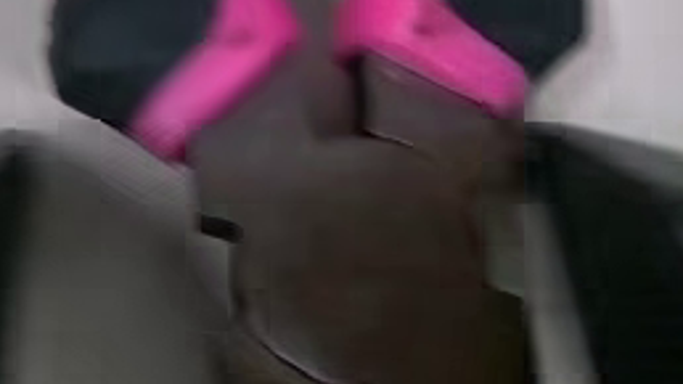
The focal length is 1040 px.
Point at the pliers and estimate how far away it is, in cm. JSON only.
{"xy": [371, 356], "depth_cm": 8.3}
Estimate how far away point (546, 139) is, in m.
0.099
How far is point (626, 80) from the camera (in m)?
0.100
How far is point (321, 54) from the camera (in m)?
0.098
